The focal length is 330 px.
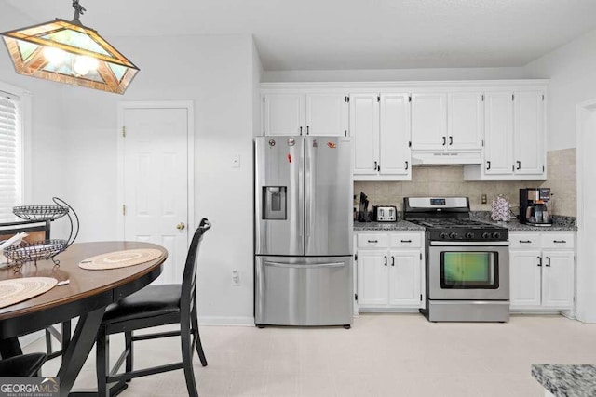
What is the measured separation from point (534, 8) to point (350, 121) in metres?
1.79

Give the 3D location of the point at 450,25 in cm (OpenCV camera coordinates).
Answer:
(137, -156, 294)

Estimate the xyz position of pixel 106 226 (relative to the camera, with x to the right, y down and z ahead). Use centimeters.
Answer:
(-187, 27, 319)

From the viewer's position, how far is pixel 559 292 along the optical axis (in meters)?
3.25

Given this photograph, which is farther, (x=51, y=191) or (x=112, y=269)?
(x=51, y=191)

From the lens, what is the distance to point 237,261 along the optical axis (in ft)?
10.3

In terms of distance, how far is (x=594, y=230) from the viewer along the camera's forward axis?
3162mm

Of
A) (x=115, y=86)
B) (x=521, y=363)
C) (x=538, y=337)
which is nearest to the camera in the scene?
(x=115, y=86)

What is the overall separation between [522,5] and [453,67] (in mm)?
1300

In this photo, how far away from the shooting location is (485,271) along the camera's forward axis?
10.5 ft

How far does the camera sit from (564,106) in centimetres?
335

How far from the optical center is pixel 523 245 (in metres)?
3.27

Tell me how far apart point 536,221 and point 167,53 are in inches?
161

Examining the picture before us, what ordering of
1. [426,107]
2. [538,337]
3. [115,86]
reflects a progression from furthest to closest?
[426,107], [538,337], [115,86]

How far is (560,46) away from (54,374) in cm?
538

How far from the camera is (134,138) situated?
3150 millimetres

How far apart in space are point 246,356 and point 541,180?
3.64 meters

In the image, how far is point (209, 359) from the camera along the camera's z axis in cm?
250

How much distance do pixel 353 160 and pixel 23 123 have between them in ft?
9.72

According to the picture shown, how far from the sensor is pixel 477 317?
3170 millimetres

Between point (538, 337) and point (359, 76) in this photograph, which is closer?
point (538, 337)

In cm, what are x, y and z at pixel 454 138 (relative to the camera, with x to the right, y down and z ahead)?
(174, -67, 361)

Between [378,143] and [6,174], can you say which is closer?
[6,174]
